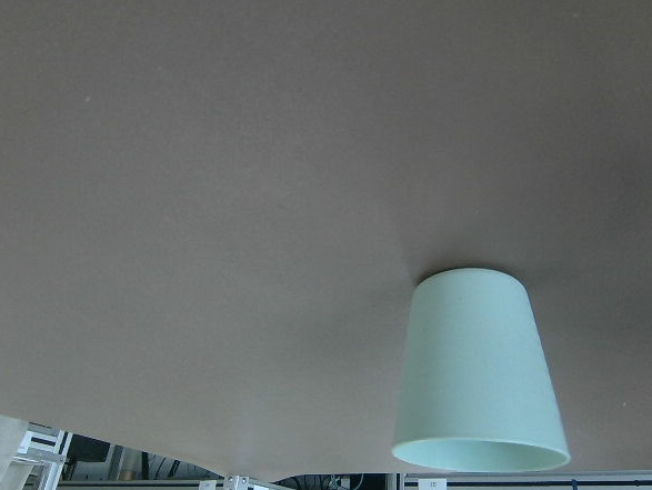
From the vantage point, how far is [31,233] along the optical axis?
0.26 meters

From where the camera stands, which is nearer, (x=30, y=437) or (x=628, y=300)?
(x=628, y=300)

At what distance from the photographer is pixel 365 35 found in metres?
0.15

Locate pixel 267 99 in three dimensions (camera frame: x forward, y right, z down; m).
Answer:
(0.171, -0.019, -0.048)

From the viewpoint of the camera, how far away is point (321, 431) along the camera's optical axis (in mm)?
584

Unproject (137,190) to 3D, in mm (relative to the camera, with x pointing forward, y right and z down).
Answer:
(220, -80, -23)

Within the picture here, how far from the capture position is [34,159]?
208mm

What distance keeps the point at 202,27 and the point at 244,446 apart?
2.110ft

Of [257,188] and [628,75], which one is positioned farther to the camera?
[257,188]

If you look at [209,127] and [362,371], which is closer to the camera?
[209,127]

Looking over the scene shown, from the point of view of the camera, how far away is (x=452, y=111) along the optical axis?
0.17 meters

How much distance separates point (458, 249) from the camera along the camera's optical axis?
237mm

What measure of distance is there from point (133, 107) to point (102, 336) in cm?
24.6

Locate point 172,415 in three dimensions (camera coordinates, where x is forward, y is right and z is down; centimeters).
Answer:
(57.4, -17.1, 18.9)

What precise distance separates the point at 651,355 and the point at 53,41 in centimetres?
35.6

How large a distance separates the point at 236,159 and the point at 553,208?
0.13 metres

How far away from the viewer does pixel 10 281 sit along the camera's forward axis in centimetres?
30.9

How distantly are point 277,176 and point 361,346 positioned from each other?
0.18m

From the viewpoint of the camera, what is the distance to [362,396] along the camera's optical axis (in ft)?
1.48

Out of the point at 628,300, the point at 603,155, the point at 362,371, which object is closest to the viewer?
the point at 603,155

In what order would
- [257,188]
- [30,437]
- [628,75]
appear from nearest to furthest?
[628,75], [257,188], [30,437]

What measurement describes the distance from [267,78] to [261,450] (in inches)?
25.40

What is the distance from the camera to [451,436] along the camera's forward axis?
196 mm
